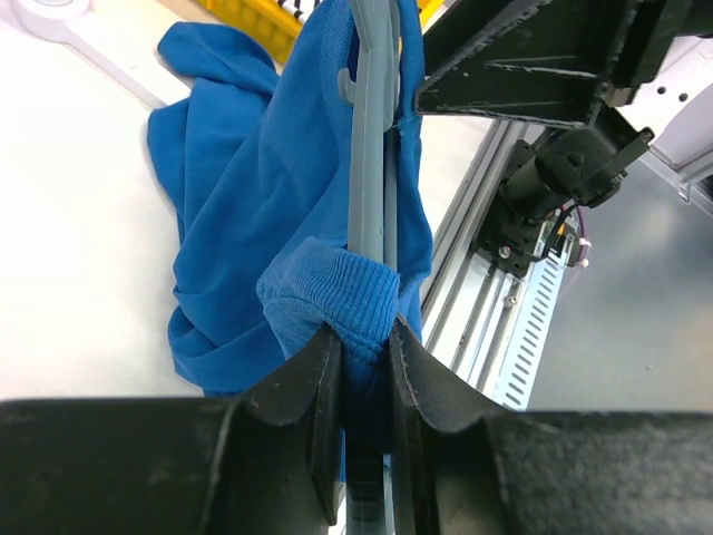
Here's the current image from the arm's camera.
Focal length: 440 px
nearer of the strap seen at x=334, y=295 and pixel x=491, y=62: strap seen at x=334, y=295
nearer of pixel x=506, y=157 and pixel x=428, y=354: pixel x=428, y=354
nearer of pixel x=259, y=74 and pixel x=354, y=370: pixel x=354, y=370
